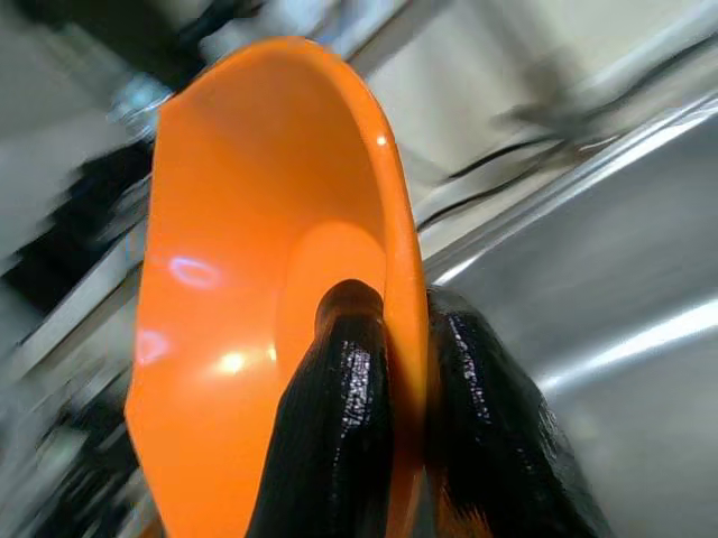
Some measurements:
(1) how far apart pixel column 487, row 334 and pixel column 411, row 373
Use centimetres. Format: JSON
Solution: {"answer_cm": 1.4}
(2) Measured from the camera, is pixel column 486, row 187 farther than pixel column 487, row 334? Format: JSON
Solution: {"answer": true}
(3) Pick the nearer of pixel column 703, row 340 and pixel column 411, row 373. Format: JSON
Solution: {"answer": "pixel column 411, row 373"}
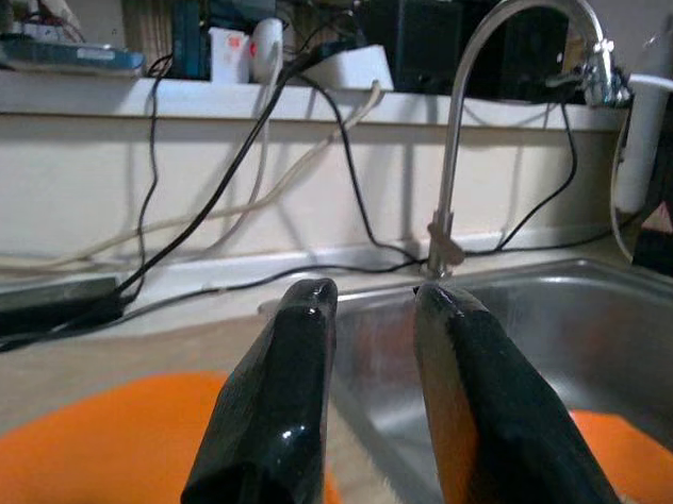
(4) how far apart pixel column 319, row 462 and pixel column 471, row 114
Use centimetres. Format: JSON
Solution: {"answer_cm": 60.0}
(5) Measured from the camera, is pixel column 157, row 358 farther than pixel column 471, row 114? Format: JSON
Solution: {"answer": false}
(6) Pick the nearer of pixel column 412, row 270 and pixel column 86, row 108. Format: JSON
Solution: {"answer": "pixel column 86, row 108"}
